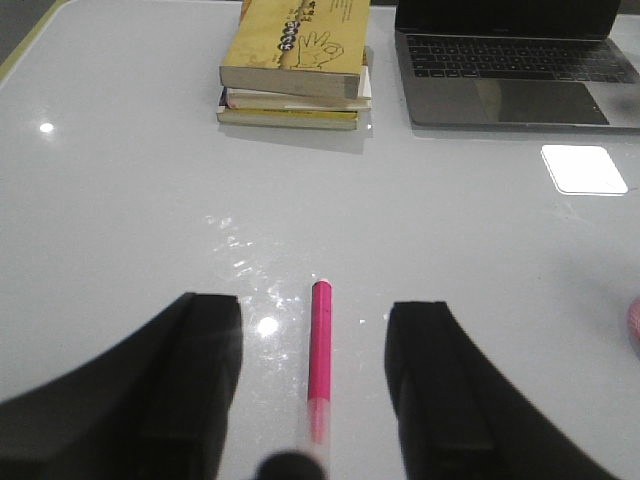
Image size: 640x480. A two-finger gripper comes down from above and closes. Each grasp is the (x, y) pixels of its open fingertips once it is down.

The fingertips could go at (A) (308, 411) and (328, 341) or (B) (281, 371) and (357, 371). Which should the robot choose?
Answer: B

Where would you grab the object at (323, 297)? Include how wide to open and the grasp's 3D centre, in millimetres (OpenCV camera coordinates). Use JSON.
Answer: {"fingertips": [[295, 346], [344, 347]], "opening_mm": 36, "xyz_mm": [-1, 95, 360]}

